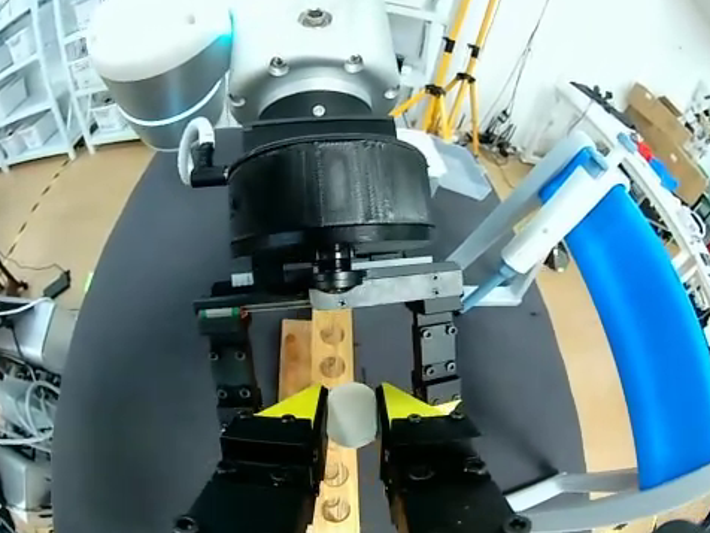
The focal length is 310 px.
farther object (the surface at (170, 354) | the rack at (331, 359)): surface at (170, 354)
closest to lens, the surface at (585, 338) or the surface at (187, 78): surface at (187, 78)
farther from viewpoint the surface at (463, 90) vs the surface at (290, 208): surface at (463, 90)
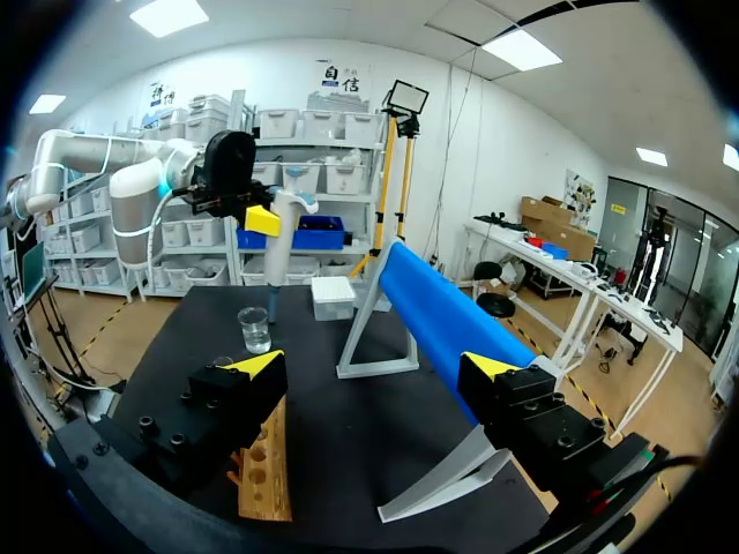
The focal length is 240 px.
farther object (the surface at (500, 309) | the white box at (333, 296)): surface at (500, 309)
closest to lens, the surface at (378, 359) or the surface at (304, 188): surface at (378, 359)
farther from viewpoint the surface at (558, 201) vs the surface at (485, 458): surface at (558, 201)
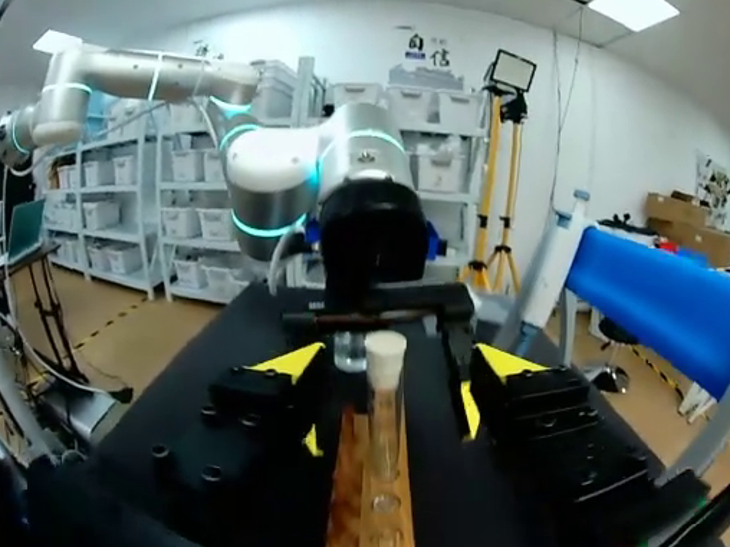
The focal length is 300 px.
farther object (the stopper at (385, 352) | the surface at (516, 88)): surface at (516, 88)
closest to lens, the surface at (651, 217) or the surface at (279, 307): surface at (279, 307)
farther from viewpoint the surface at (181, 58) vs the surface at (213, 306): surface at (213, 306)
